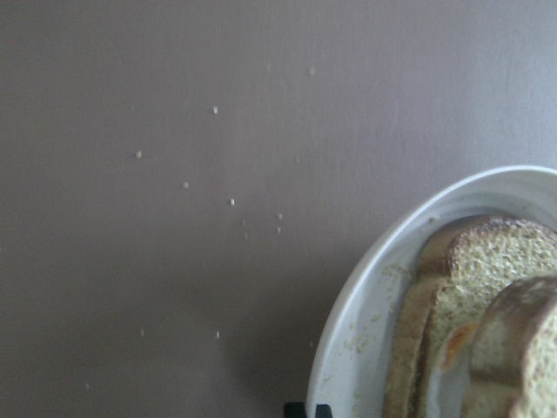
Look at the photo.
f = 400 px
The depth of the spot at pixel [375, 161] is 233 millimeters.
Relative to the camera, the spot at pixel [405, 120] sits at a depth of 241 millimeters.
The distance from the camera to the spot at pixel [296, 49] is 223 millimeters.
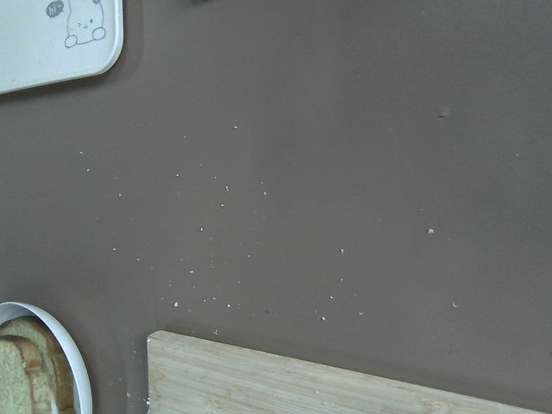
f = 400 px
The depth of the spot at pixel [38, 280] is 458 millimeters.
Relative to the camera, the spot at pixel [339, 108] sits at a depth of 288 millimeters.
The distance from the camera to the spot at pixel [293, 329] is 315 millimeters.
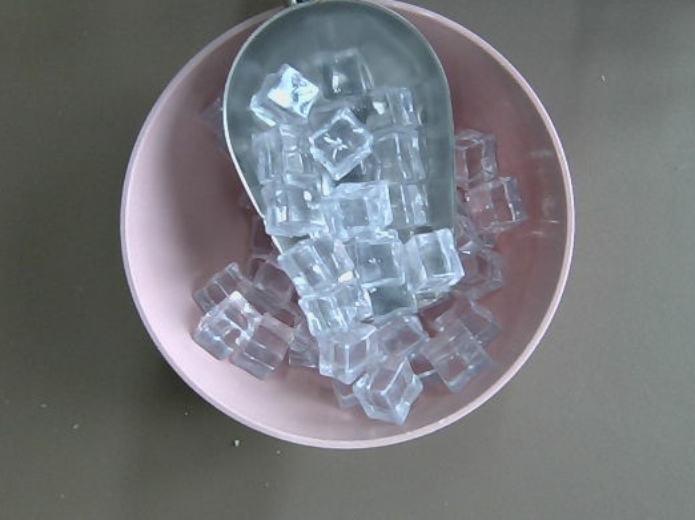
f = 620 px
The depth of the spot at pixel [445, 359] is 289 millimeters.
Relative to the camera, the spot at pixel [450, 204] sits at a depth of 278 millimeters.
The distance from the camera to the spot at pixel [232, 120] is 276 millimeters.
